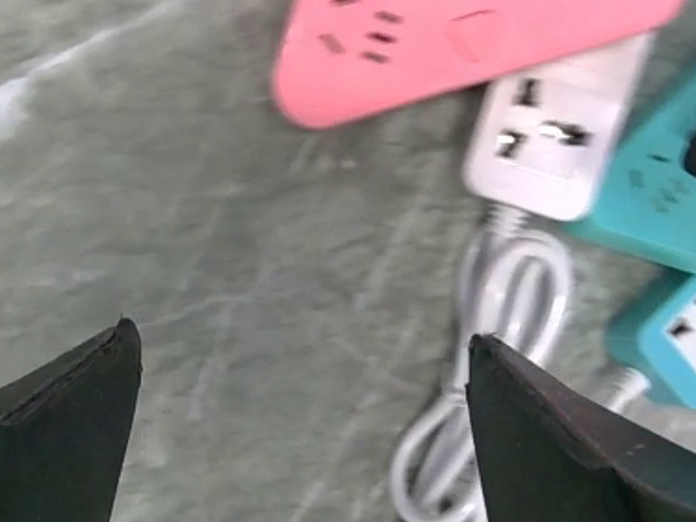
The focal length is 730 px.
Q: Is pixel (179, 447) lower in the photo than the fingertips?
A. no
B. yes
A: B
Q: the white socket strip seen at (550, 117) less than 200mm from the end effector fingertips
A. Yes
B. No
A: A
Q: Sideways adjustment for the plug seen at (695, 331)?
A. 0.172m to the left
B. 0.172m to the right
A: B
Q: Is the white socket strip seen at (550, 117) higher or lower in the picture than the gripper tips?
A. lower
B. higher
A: B
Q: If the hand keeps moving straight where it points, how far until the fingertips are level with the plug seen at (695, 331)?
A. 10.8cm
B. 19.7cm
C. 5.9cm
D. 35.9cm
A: A
